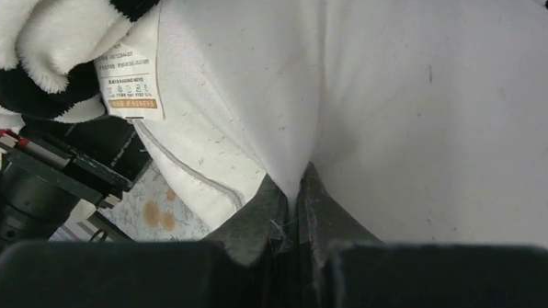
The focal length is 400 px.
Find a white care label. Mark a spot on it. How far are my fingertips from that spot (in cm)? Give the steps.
Where the fingertips would meet: pixel (294, 169), depth ≈ 14.9 cm
White care label: pixel (125, 67), depth ≈ 18.1 cm
Forward = object depth − fingertip depth = 18.1 − 14.9 = 3.2 cm
Right of the fingertips ≈ -7.7 cm
Down from the fingertips ≈ -4.2 cm
Distance = √(forward² + right² + down²) = √(3.2² + (-7.7)² + (-4.2)²) = 9.3 cm
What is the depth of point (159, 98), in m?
0.17
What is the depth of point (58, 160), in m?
0.28
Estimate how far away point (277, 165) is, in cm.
13.7
